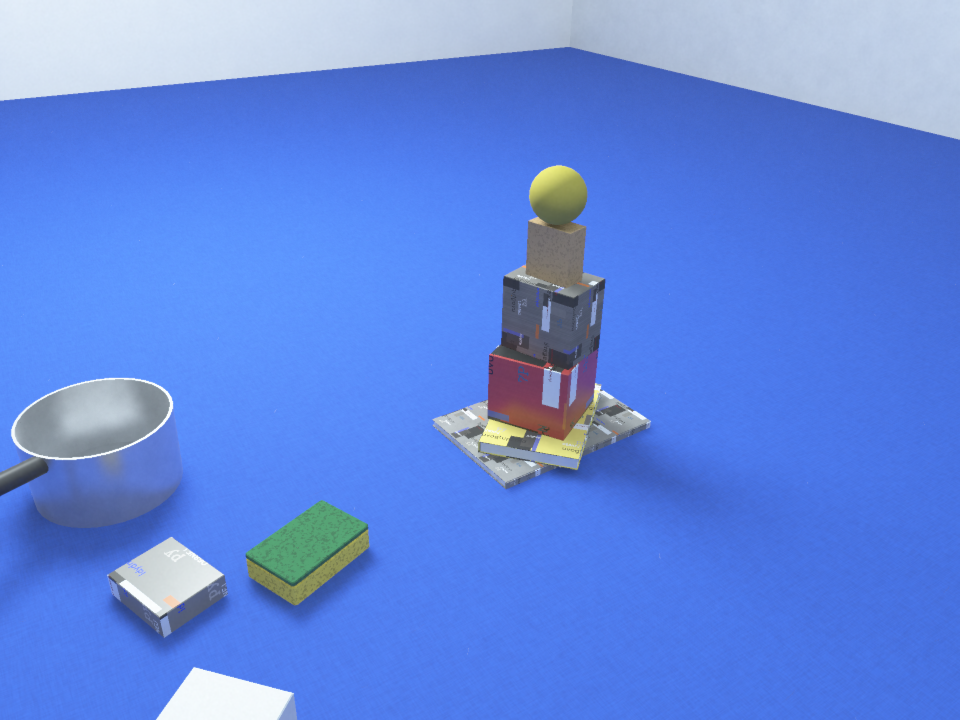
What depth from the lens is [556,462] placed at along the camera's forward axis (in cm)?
103.4

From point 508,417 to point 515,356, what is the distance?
0.085m

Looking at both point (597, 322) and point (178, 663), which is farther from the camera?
point (597, 322)

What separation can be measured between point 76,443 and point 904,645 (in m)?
0.953

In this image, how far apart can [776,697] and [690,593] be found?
5.35 inches

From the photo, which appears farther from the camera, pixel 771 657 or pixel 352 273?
pixel 352 273

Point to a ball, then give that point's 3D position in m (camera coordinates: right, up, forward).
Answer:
[558, 195], at (0.087, 0.182, 0.935)

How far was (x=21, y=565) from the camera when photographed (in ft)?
2.899

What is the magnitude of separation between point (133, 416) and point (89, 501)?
6.39 inches

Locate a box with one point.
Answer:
(167, 586)

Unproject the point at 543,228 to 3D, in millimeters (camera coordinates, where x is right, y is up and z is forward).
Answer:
(74, 153, 980)

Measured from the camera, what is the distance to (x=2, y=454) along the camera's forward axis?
1.053 metres

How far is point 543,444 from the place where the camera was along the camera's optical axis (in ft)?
3.432

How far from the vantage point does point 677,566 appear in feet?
2.952

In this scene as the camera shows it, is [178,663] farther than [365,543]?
No

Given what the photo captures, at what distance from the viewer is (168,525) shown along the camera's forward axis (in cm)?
94.3

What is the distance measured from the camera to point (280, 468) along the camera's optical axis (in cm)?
103.8

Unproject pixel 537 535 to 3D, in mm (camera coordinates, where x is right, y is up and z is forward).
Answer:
(64, -195, 939)

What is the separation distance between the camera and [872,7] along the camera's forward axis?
262.5cm
